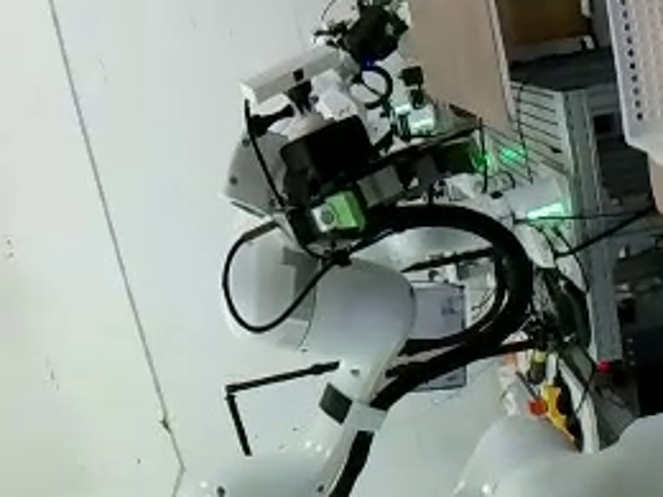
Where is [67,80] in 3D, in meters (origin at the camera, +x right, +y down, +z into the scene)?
(-1.265, -0.839, 4.331)

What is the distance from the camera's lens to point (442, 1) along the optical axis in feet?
7.318

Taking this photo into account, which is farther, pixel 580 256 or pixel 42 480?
pixel 42 480

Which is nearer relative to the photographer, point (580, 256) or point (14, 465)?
point (580, 256)

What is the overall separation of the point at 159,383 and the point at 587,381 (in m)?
3.009

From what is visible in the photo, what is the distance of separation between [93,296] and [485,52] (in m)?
3.139

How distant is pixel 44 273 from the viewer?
14.831 ft

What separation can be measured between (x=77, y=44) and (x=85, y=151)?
52.7 centimetres

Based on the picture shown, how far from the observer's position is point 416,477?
4415 mm

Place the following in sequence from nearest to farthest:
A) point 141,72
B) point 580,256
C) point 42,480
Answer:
point 580,256 < point 141,72 < point 42,480

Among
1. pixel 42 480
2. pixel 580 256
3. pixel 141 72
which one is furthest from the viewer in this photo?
pixel 42 480

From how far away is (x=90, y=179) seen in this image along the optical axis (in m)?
4.443

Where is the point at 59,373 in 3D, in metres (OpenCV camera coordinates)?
(-1.412, 0.626, 4.638)

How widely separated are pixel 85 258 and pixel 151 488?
1.310m

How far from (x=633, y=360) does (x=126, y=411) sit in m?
3.240

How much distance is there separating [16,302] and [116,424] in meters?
0.833

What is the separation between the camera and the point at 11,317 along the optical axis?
4551 millimetres

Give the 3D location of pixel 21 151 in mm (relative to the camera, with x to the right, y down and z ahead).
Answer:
(-1512, -506, 4378)

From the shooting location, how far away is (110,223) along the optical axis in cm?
450.0

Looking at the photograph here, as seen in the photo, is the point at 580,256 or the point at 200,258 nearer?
the point at 580,256

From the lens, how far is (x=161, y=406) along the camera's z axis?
471.7 centimetres

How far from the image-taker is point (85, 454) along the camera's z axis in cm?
474.7

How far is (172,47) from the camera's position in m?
4.353
